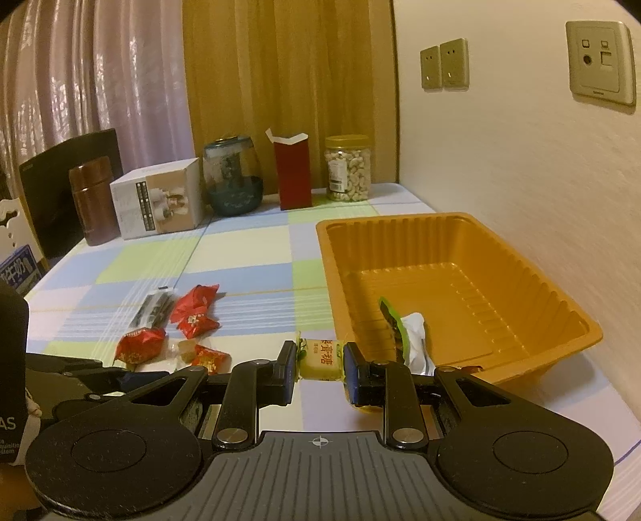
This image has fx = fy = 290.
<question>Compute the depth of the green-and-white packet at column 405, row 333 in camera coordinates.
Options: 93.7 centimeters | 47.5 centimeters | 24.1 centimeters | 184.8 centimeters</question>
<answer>24.1 centimeters</answer>
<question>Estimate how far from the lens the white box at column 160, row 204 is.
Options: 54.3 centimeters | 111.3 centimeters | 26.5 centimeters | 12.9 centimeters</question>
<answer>54.3 centimeters</answer>
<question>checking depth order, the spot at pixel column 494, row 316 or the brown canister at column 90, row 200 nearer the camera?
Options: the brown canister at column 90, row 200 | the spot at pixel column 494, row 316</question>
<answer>the spot at pixel column 494, row 316</answer>
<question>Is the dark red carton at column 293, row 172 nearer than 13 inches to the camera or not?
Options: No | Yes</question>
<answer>No</answer>
